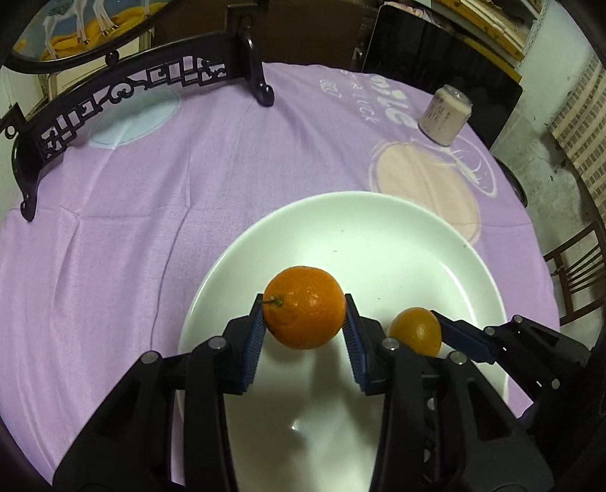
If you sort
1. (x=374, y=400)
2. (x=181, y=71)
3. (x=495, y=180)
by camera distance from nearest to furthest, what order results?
(x=374, y=400) → (x=181, y=71) → (x=495, y=180)

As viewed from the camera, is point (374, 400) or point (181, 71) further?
point (181, 71)

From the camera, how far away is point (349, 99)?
0.310 meters

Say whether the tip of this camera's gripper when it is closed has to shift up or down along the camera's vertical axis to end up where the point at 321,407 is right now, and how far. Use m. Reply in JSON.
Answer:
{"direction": "down", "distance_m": 0.074}

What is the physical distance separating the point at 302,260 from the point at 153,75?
30.0 cm

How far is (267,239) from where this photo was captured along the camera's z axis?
14.6 cm

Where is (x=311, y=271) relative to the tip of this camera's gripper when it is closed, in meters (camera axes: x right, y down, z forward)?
(0.004, -0.020, -0.022)

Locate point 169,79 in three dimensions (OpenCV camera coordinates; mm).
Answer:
(-177, -214, 217)

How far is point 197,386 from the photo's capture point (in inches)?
2.11

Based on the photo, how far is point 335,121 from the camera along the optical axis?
0.270 meters

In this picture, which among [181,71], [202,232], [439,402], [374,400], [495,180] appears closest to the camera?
[439,402]

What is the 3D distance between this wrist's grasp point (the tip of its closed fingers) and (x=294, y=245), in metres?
0.043

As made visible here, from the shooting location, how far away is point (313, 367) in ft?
0.444

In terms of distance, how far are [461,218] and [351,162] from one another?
0.478ft

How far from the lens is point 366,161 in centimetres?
24.2

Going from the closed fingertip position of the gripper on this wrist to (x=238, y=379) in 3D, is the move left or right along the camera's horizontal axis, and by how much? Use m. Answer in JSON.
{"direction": "left", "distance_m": 0.021}

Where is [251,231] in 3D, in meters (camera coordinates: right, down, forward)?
(-0.031, -0.005, 0.139)

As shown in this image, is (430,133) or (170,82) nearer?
(170,82)

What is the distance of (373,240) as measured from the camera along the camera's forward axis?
179 millimetres

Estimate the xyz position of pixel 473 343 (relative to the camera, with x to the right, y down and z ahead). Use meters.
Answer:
(0.101, 0.061, 0.100)

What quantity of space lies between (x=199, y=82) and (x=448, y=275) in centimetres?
38.3

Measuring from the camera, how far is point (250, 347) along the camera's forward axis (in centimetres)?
7.9

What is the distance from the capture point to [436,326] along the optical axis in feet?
0.396

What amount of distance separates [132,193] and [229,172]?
102mm

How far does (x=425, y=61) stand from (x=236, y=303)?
2.264 metres

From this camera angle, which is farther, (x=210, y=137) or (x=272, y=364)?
(x=210, y=137)

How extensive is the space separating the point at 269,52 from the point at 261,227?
0.922 meters
